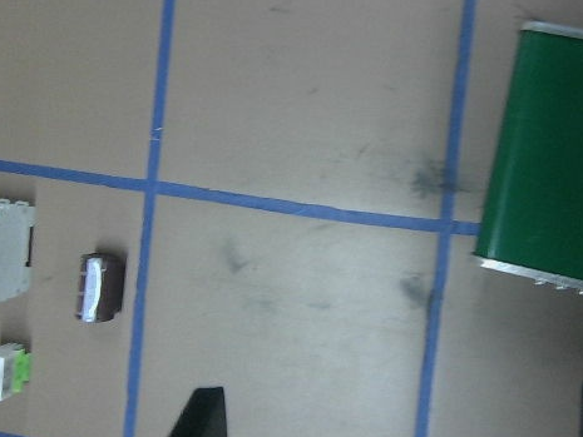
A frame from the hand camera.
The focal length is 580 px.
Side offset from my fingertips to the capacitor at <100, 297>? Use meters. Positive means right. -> -0.215
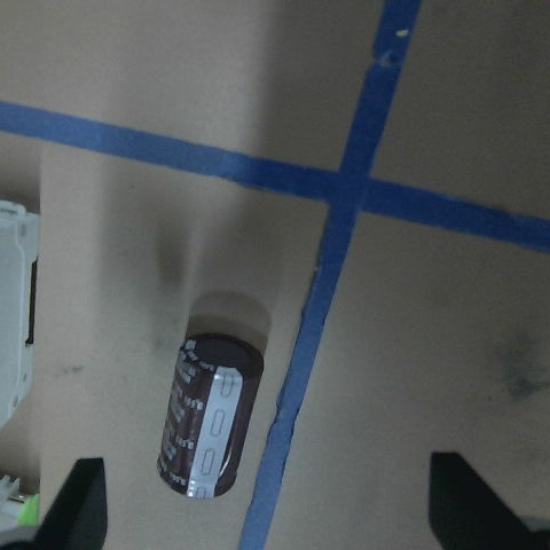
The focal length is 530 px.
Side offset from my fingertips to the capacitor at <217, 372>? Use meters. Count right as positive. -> -0.014
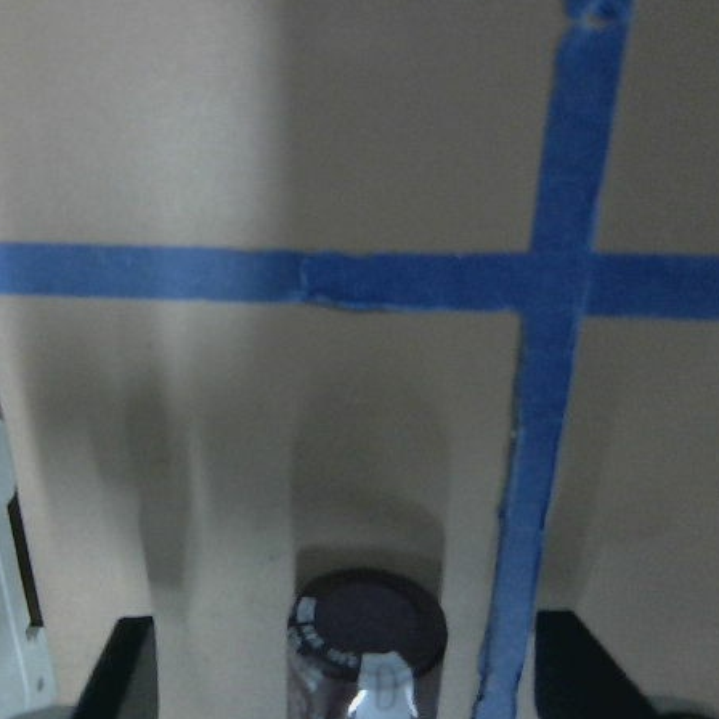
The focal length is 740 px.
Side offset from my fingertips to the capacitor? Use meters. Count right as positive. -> 0.003
